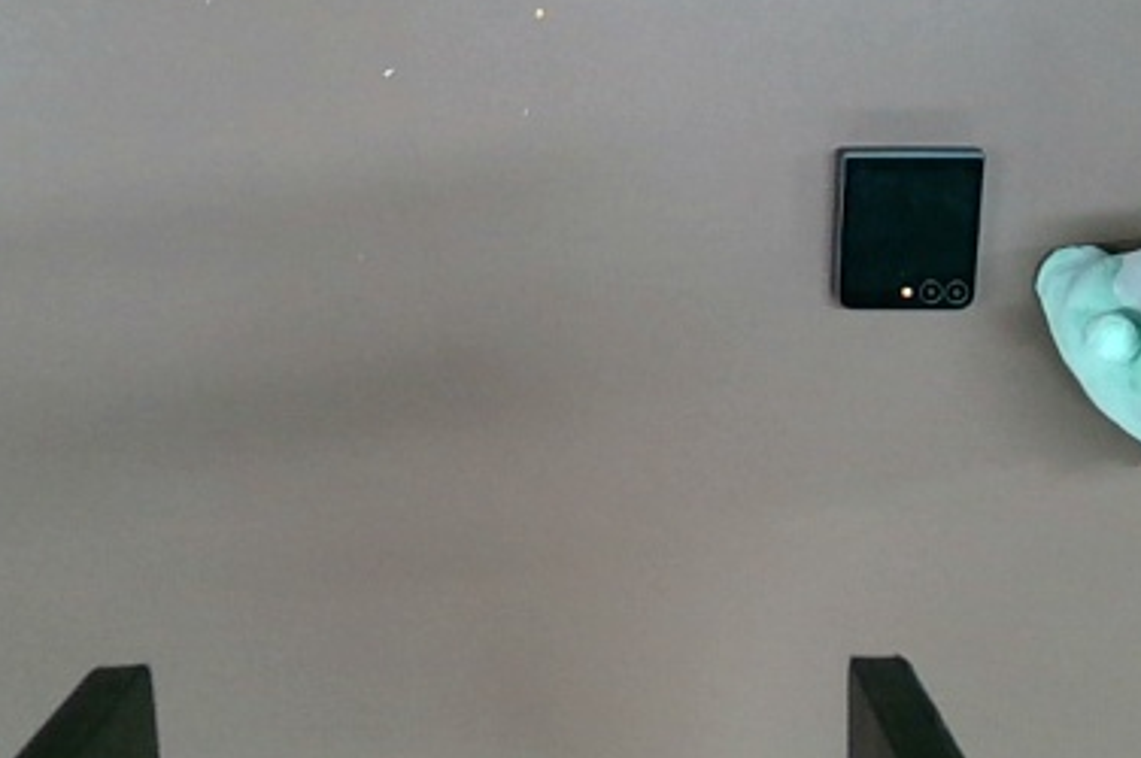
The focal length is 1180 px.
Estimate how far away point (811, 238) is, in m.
0.61
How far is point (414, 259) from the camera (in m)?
0.62
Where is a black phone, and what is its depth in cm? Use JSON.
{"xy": [908, 198], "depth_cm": 59.6}
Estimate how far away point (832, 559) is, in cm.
64.9
